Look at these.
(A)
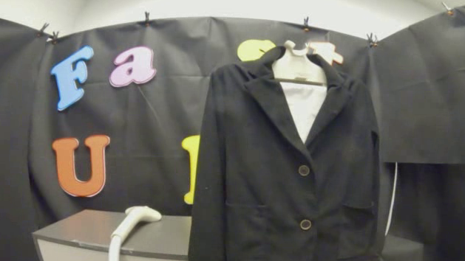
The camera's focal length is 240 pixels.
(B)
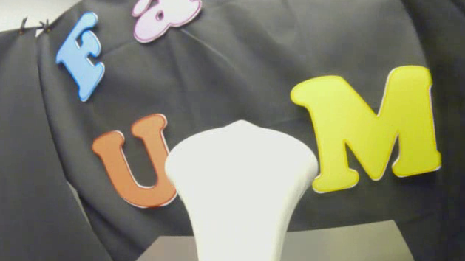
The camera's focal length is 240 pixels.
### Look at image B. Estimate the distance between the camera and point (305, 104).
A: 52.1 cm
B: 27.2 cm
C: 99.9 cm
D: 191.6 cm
A: 52.1 cm

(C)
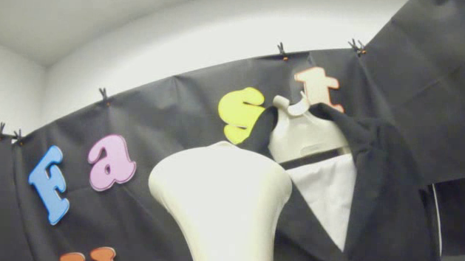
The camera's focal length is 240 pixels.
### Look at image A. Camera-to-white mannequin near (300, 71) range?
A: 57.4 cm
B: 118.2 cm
A: 57.4 cm

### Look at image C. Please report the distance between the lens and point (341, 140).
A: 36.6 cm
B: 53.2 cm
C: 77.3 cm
A: 36.6 cm

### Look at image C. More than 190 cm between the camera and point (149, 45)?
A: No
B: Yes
A: No

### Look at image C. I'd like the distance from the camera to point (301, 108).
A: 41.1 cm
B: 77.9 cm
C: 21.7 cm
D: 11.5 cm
A: 41.1 cm

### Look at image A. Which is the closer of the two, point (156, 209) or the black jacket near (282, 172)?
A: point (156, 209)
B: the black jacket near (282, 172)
B: the black jacket near (282, 172)

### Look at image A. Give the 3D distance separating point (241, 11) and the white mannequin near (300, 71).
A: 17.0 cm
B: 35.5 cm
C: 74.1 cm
C: 74.1 cm

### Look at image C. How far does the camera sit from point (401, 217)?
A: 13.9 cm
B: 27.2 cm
B: 27.2 cm

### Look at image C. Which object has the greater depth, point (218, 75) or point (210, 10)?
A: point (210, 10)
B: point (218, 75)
A: point (210, 10)

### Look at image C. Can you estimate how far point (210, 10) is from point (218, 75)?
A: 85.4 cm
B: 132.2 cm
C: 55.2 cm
C: 55.2 cm

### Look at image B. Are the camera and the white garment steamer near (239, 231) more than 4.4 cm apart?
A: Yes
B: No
A: Yes

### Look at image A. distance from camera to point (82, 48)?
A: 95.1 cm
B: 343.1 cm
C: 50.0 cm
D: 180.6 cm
A: 95.1 cm

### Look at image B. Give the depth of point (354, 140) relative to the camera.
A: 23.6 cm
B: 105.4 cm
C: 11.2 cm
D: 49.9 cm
D: 49.9 cm

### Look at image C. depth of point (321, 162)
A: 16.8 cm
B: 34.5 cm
B: 34.5 cm

